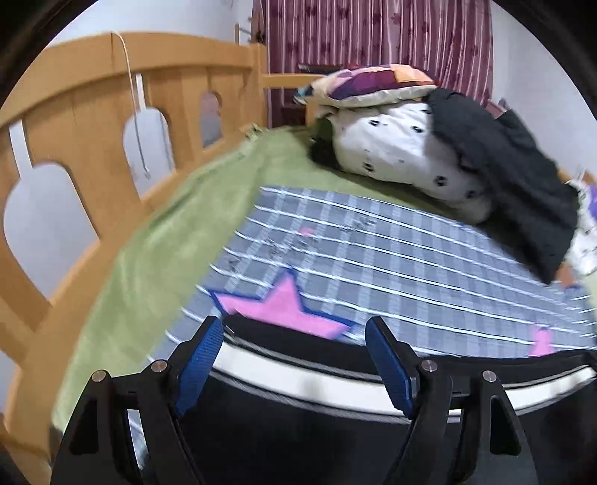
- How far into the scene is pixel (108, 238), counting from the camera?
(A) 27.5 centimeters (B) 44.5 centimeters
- A
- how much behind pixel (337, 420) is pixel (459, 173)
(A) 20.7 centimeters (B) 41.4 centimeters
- A
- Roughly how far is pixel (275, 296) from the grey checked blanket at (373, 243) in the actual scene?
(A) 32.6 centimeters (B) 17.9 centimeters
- B
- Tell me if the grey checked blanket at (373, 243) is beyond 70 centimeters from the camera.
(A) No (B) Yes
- A
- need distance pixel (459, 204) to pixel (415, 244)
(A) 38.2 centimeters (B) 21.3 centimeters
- B
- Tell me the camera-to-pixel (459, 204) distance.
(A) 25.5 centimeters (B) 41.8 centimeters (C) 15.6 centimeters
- B
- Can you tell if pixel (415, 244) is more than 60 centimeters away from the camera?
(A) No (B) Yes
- A
